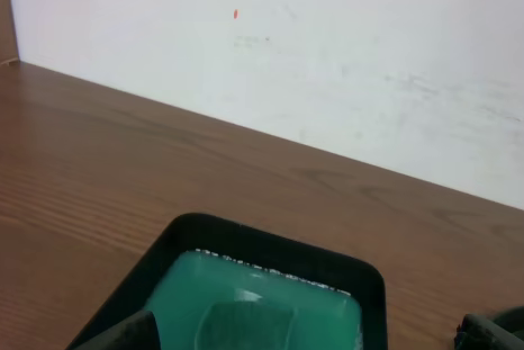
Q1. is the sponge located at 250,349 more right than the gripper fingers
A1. no

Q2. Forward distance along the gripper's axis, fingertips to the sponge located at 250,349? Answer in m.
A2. 0.107 m

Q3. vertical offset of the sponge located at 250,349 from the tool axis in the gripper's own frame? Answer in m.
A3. down by 0.127 m

